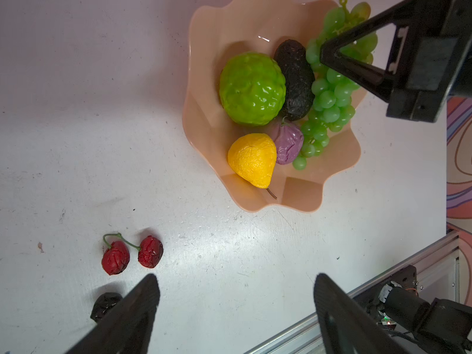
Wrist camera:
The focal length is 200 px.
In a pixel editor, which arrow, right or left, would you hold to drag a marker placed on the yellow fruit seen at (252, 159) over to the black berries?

left

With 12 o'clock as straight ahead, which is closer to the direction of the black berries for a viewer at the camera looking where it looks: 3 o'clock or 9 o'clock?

9 o'clock

